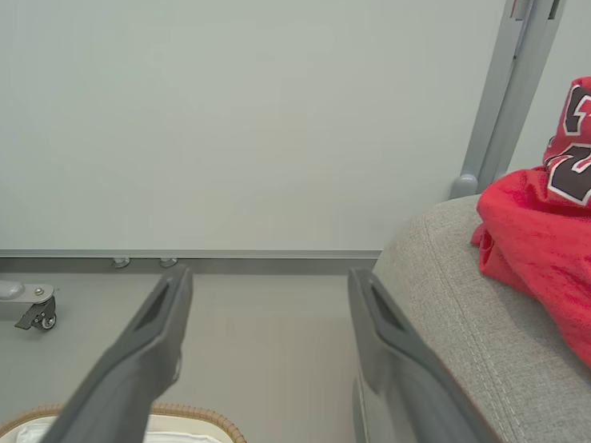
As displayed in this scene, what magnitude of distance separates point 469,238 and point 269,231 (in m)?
0.44

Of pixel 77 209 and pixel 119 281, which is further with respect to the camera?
pixel 119 281

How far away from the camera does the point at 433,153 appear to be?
0.67 meters

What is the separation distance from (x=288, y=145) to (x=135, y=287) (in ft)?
1.43

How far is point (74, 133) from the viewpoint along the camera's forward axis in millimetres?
633

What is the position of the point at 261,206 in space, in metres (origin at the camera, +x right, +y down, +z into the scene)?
(-0.062, -0.027, 0.720)

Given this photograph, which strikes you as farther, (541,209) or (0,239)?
(0,239)

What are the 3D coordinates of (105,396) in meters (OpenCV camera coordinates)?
(-0.034, 0.031, 0.065)

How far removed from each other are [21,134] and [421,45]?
653 mm

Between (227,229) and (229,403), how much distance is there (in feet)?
1.03

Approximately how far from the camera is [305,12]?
55.4cm

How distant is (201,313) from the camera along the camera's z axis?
72.5 centimetres

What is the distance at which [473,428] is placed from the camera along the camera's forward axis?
63 mm

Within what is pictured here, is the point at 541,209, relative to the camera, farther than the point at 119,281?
No

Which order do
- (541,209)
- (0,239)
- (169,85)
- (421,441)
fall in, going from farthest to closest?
(0,239) → (169,85) → (541,209) → (421,441)

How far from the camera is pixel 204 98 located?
61.2cm

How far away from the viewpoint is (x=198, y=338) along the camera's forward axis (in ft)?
2.22

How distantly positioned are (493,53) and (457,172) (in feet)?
0.60

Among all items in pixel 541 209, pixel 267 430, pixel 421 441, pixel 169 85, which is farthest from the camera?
pixel 169 85

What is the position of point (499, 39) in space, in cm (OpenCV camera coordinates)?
(28.4, -25.4, 58.5)

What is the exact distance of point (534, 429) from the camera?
0.22 meters

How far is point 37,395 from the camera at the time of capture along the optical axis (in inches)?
22.45

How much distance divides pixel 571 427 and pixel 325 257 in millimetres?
582
